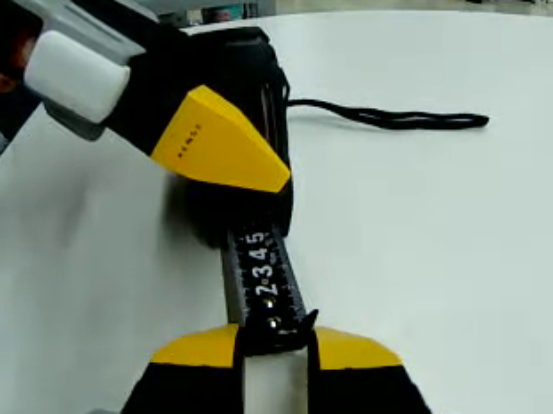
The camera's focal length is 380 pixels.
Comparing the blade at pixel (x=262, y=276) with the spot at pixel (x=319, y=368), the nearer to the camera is the spot at pixel (x=319, y=368).
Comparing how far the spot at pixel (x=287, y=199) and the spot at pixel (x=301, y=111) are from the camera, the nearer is the spot at pixel (x=287, y=199).
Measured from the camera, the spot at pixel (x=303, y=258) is 6.7 inches away.
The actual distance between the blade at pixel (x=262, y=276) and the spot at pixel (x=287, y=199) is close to 1.5 inches.
